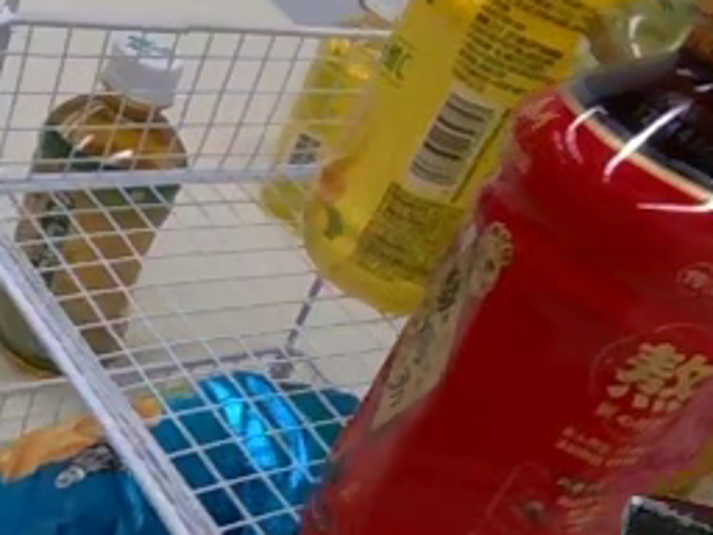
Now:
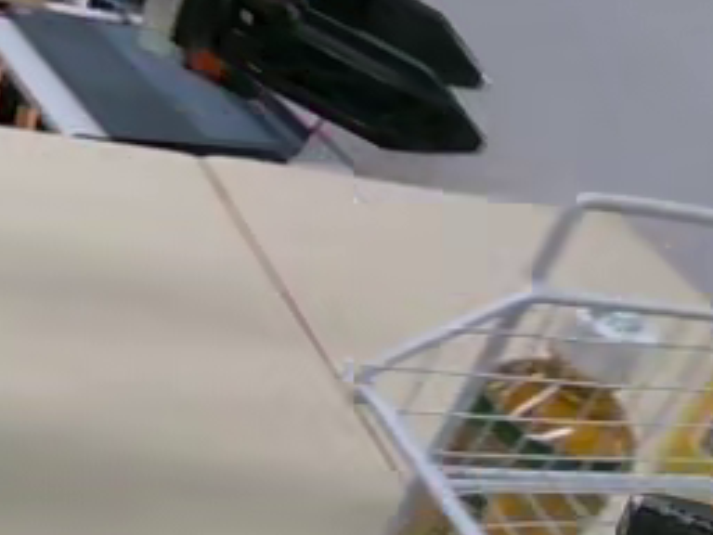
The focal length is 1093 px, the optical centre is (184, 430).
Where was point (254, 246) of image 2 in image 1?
out of view
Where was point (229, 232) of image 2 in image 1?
out of view
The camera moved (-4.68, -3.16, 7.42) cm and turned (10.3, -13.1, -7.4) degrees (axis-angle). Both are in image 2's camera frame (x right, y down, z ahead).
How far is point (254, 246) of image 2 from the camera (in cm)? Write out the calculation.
In image 1: out of view, so can't triangulate
Estimated depth ~ 69.6 cm
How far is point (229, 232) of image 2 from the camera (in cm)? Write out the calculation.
In image 1: out of view, so can't triangulate
Estimated depth ~ 70.1 cm
